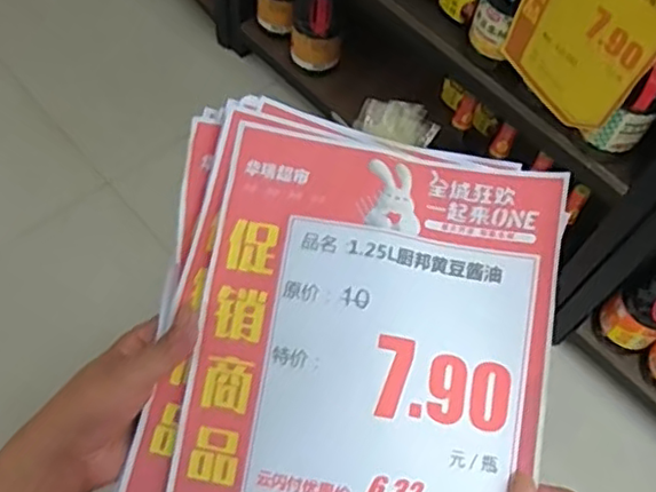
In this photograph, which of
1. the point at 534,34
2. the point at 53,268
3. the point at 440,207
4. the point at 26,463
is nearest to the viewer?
the point at 26,463

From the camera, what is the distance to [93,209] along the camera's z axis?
1566 mm

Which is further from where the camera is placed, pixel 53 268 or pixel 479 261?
pixel 53 268

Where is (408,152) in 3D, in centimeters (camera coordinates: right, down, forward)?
(5.0, -5.8, 42.6)

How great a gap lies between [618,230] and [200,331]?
34.90 inches

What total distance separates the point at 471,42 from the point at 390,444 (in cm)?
86.9

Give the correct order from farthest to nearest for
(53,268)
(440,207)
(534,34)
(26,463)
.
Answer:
(53,268), (534,34), (440,207), (26,463)

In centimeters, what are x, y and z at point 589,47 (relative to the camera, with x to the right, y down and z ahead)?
(34.7, -26.3, 90.3)

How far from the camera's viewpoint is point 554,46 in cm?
95.3

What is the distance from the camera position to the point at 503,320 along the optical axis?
411mm

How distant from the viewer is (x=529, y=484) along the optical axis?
0.386 metres

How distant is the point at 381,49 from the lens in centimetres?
151.2

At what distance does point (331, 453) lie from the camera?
391 millimetres

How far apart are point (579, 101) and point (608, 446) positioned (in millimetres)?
843

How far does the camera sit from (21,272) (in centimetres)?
153.0

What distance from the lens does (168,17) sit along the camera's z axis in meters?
1.991

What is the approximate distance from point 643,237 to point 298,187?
0.834m

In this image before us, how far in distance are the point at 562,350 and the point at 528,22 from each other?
29.50 inches

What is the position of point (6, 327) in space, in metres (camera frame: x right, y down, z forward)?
(-0.693, 0.175, 1.556)

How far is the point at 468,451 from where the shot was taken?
0.396 metres

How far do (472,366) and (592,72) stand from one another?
25.76 inches

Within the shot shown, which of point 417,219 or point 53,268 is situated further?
point 53,268

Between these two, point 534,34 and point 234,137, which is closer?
point 234,137
